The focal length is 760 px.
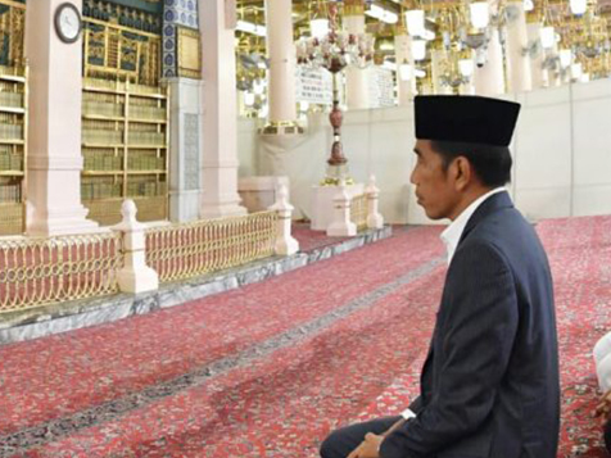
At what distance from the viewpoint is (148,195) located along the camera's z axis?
10460mm

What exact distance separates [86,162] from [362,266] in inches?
162

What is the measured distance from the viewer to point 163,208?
1062 cm

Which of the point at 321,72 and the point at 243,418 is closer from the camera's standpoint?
the point at 243,418

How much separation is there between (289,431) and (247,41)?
18.8m

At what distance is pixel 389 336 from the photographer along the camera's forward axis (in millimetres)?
4416

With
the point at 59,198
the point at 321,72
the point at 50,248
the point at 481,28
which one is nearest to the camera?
the point at 50,248

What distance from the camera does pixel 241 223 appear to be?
7254mm

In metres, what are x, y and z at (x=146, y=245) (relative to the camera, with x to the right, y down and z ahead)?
(-1.31, 0.14, 6.24)

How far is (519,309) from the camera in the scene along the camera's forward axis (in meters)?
1.45

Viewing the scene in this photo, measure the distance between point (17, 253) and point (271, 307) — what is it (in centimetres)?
179

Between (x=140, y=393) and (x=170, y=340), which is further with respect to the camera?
(x=170, y=340)

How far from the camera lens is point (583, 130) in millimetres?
10984

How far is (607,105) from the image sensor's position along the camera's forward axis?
10.7m

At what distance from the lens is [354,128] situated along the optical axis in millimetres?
13105

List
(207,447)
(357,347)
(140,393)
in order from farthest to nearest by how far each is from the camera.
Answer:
1. (357,347)
2. (140,393)
3. (207,447)

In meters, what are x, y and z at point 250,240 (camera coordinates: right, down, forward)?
(-0.53, 0.11, 7.41)

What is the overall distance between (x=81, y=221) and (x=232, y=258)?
90.5 inches

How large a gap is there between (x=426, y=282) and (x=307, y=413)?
3.52 m

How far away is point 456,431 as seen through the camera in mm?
1430

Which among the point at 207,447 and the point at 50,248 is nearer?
the point at 207,447

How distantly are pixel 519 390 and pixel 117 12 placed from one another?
9.62 m

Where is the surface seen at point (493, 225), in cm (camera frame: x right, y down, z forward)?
(37, -1, 147)
